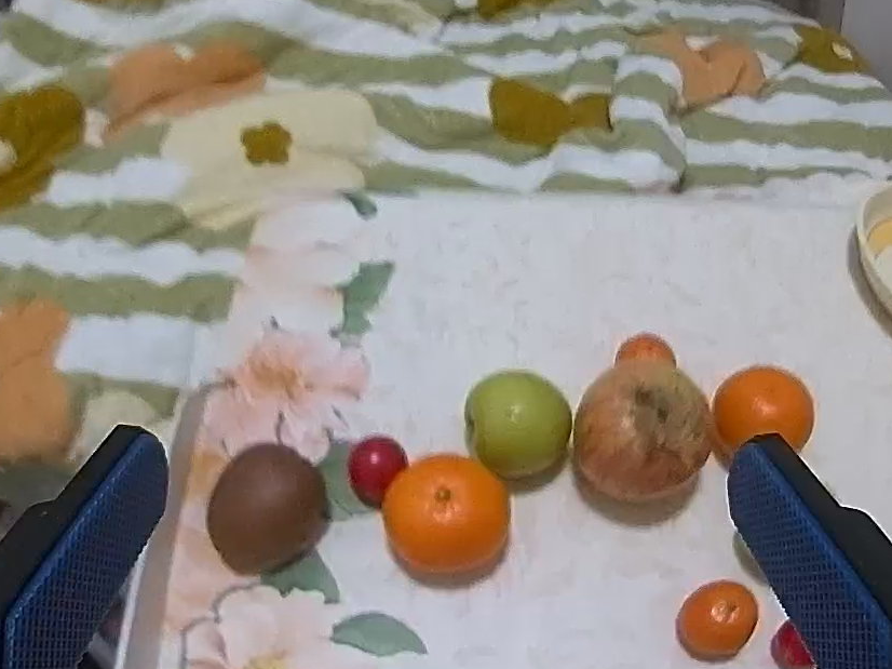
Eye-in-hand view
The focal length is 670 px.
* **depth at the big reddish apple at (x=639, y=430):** 11.4 inches
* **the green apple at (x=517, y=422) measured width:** 2.1 inches
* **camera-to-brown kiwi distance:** 11.1 inches
